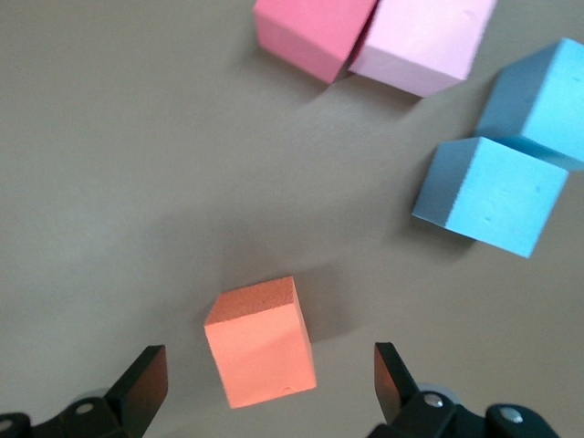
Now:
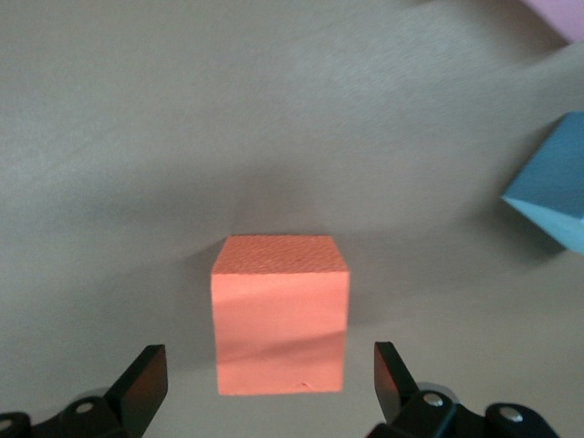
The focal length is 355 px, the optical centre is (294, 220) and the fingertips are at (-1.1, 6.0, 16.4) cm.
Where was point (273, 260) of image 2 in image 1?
[246, 306]
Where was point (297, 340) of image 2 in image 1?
[274, 358]
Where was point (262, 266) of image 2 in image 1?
[238, 312]
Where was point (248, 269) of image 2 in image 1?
[228, 317]
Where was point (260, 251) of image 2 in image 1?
[239, 301]
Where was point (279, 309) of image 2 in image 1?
[255, 339]
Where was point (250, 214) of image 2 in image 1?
[231, 275]
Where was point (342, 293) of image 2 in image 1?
[296, 318]
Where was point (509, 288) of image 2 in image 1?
[444, 280]
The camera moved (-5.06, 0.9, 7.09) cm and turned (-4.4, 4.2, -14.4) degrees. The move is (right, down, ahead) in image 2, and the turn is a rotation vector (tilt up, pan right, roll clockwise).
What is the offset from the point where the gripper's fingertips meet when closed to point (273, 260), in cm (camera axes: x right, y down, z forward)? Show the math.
In image 1: (246, 306)
Lens distortion: small
Corrected for the turn = (246, 306) rotated by (4.4, -4.2, 14.4) degrees = (204, 261)
Disparity in x = 204 - 273 = -69 px
Pixels from centre = 204 - 294 = -90 px
Depth = (focal length * move right - pixels from centre * move ahead) / disparity = (355 * (-5.06) - (-90) * 7.09) / (-69) = (-1796.3 - (-638.1)) / (-69) = -1158.2 / (-69) = 16.8 cm
Right of the camera = (x - centre x) * depth / focal length = (273 - 294) * 16.8 / 355 = -1.0 cm
Down from the camera = (y - centre y) * depth / focal length = (260 - 220) * 16.8 / 355 = 1.9 cm
From the fingertips = (right, down, depth) - fingertips = (-1.0, 1.9, 16.8) - (-1.1, 6.0, 16.4) = (0.1, -4.1, 0.4) cm
Between the fingers? no
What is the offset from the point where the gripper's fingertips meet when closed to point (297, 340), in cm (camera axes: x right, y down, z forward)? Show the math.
In image 1: (274, 358)
Lens distortion: small
Corrected for the turn = (274, 358) rotated by (4.4, -4.2, 14.4) degrees = (219, 317)
Disparity in x = 219 - 297 = -78 px
Pixels from centre = 219 - 294 = -75 px
Depth = (focal length * move right - pixels from centre * move ahead) / disparity = (355 * (-5.06) - (-75) * 7.09) / (-78) = (-1796.3 - (-531.75)) / (-78) = -1264.55 / (-78) = 16.2 cm
Right of the camera = (x - centre x) * depth / focal length = (297 - 294) * 16.2 / 355 = 0.1 cm
Down from the camera = (y - centre y) * depth / focal length = (340 - 220) * 16.2 / 355 = 5.5 cm
From the fingertips = (right, down, depth) - fingertips = (0.1, 5.5, 16.2) - (-1.1, 6.0, 16.4) = (1.2, -0.5, -0.2) cm
Between the fingers? yes
